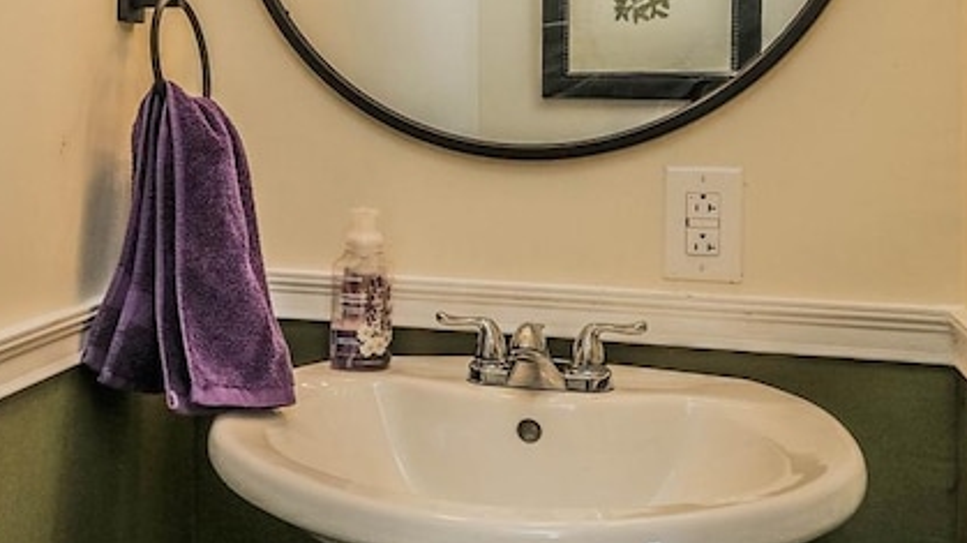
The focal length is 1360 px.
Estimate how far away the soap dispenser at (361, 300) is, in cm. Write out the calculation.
Opposite edges: (361, 209), (361, 372)
Physical span ~ 17.7 cm
Span in pixels = 372 - 209 = 163 px
Depth = focal length * physical span / span in pixels = 1360 * 17.7 / 163 = 147.7 cm
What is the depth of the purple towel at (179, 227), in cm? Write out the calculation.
Opposite edges: (183, 88), (185, 415)
Physical span ~ 31.9 cm
Span in pixels = sqrt((185 - 183)**2 + (415 - 88)**2) = 327 px
Depth = focal length * physical span / span in pixels = 1360 * 31.9 / 327 = 132.7 cm
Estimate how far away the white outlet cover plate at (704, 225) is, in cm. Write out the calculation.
Opposite edges: (705, 167), (705, 281)
Physical span ~ 12.0 cm
Span in pixels = 281 - 167 = 114 px
Depth = focal length * physical span / span in pixels = 1360 * 12.0 / 114 = 143.2 cm
